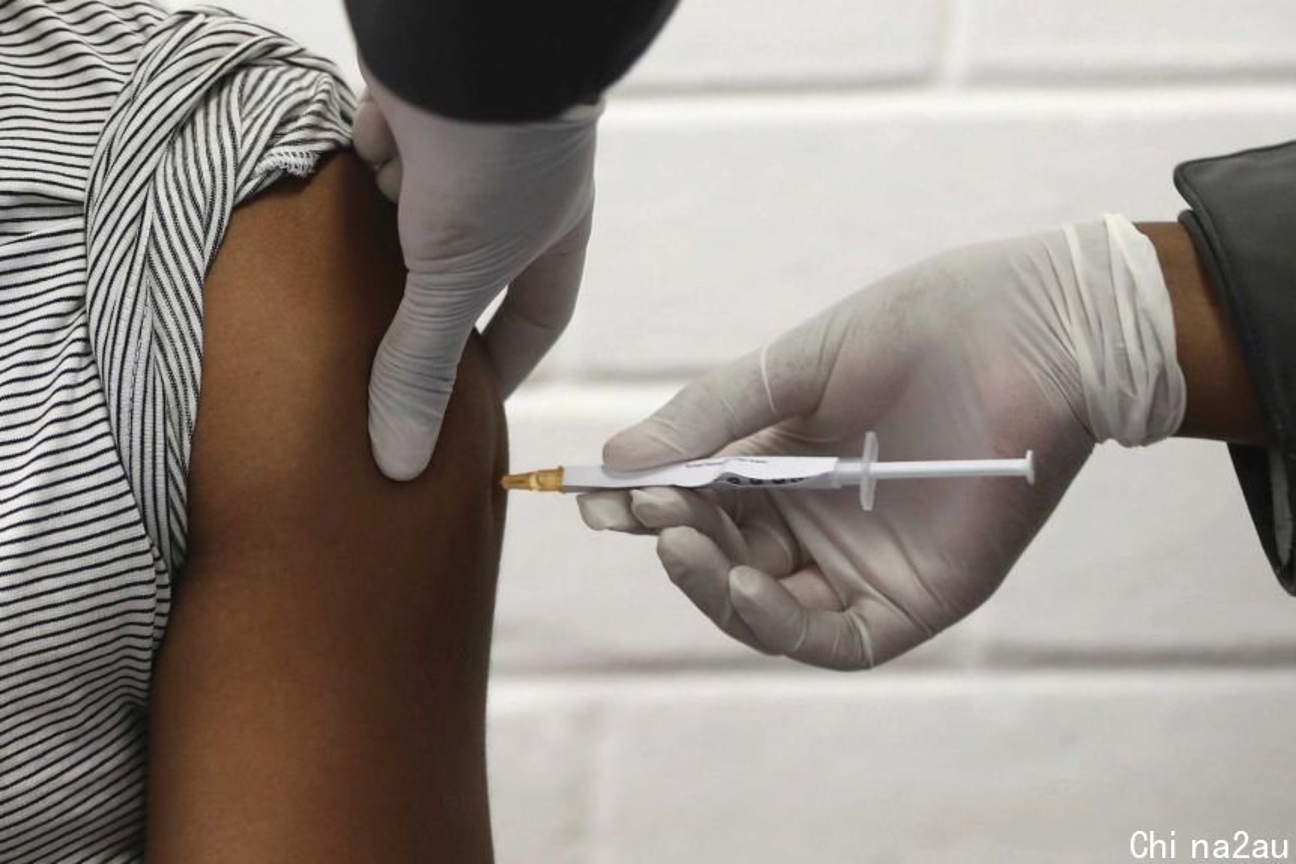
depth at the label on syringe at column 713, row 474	53.9 centimeters
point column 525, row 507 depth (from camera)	77.1 centimeters
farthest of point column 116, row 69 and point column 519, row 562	point column 519, row 562
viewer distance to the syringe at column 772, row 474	52.9 centimeters
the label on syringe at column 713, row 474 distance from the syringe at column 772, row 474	1.8 centimeters
